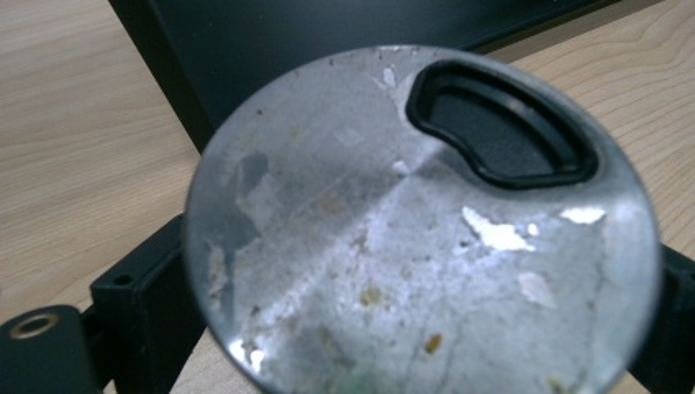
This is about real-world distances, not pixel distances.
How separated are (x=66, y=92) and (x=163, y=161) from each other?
98 millimetres

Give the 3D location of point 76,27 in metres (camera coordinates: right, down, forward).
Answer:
(-0.203, -0.128, 0.265)

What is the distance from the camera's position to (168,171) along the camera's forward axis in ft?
0.605

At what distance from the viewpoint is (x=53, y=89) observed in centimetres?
22.4

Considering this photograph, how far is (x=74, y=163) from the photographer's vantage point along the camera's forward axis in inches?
7.45

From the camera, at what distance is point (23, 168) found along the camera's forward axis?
18.9 cm

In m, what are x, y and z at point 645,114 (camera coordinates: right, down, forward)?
(0.173, -0.047, 0.203)

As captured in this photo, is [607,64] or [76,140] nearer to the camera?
[76,140]

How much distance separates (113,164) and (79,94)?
0.072 m

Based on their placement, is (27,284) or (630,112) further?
(630,112)

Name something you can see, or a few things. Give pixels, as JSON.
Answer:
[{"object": "round metal can", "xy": [422, 225]}]

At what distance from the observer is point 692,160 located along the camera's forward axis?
0.595ft

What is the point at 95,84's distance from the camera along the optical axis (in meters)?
0.226

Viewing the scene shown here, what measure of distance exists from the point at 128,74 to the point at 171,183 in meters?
0.103

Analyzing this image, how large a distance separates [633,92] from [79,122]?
0.331 metres

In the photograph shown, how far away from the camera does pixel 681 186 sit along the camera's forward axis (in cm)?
17.2

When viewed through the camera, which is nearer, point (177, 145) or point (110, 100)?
point (177, 145)

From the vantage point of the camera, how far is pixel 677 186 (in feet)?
0.564
